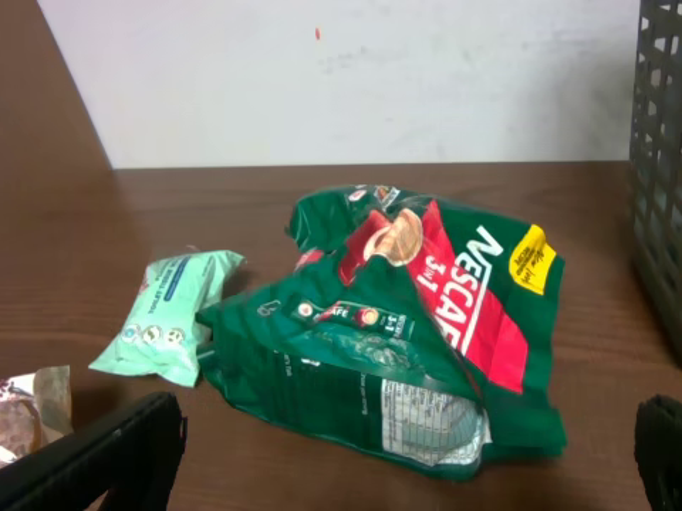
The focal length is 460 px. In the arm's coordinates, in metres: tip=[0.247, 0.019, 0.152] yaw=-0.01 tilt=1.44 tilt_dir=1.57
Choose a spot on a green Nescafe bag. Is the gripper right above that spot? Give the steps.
Green Nescafe bag: pixel (382, 354)
Going straight down, the gripper lands: below the image
Error right in the image ≈ -0.019 m
Error up in the image ≈ 0.107 m
Image right, in the arm's axes = (cos(yaw), sin(yaw)) = (cos(-0.01), sin(-0.01)) = (1.000, -0.010)
Image up, in the arm's axes = (-sin(yaw), cos(yaw)) = (0.010, 1.000)
Move = error right * image right + error up * image up = -0.019 * (1.000, -0.010) + 0.107 * (0.010, 1.000) = (-0.018, 0.107) m
Target = tip + move = (0.247, 0.019) + (-0.018, 0.107) = (0.229, 0.126) m
Distance to move = sqrt((-0.018)^2 + 0.107^2) = 0.109 m
Lined up (within 0.02 m)? 0.109 >= 0.02, so no
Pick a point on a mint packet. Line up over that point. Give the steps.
Mint packet: pixel (158, 339)
Going straight down, the gripper lands: below the image
Error right in the image ≈ -0.189 m
Error up in the image ≈ 0.177 m
Image right, in the arm's axes = (cos(yaw), sin(yaw)) = (cos(-0.01), sin(-0.01)) = (1.000, -0.010)
Image up, in the arm's axes = (-sin(yaw), cos(yaw)) = (0.010, 1.000)
Move = error right * image right + error up * image up = -0.189 * (1.000, -0.010) + 0.177 * (0.010, 1.000) = (-0.187, 0.179) m
Target = tip + move = (0.247, 0.019) + (-0.187, 0.179) = (0.060, 0.198) m
Distance to move = sqrt((-0.187)^2 + 0.179^2) = 0.259 m
Lined up to begin with (within 0.02 m)? 0.259 >= 0.02, so no
